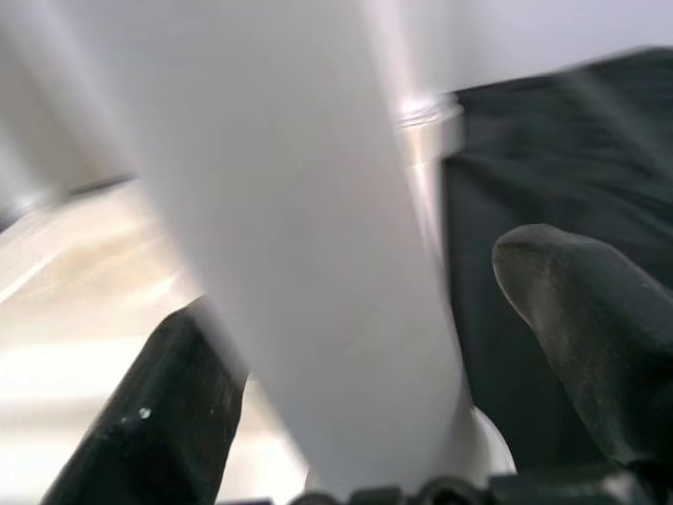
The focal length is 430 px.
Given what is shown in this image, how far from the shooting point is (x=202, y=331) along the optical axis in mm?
73

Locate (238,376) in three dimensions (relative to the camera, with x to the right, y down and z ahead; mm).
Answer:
(-18, 24, 79)

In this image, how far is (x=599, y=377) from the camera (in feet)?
0.213

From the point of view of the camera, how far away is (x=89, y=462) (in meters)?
0.055

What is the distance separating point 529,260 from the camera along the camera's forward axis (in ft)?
0.282

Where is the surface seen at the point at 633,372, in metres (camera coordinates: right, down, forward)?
(0.041, 0.017, 0.059)

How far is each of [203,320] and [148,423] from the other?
0.019m

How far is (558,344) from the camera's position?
7.7cm

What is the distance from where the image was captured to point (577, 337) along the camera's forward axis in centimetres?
7.0

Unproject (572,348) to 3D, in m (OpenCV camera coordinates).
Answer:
(0.040, 0.017, 0.072)

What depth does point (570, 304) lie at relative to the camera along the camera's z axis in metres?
0.072

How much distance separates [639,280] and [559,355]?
0.020 metres

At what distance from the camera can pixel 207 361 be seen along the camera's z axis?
72mm

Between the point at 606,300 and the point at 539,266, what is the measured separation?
18mm

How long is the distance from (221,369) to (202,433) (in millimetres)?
11

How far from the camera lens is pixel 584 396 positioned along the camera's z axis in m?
0.070

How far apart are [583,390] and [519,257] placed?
0.096ft

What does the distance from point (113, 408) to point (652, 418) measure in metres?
0.075
